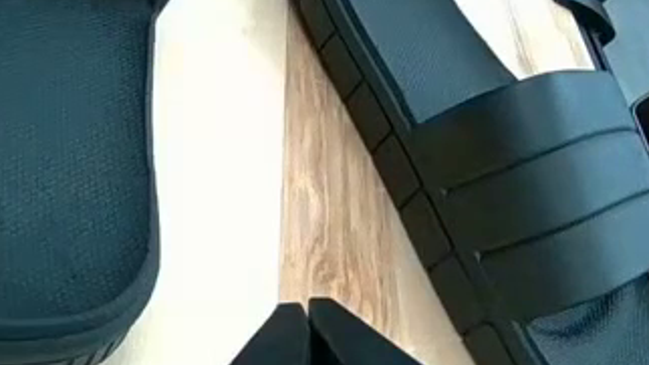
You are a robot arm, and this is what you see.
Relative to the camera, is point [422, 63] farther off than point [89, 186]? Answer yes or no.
yes

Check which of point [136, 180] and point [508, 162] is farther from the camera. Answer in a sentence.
As for point [136, 180] and point [508, 162], the farther away is point [508, 162].

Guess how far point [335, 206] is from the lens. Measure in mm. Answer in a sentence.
Point [335, 206] sits 243 millimetres from the camera.

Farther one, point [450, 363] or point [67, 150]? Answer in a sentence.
For point [450, 363] versus point [67, 150], the deeper object is point [450, 363].

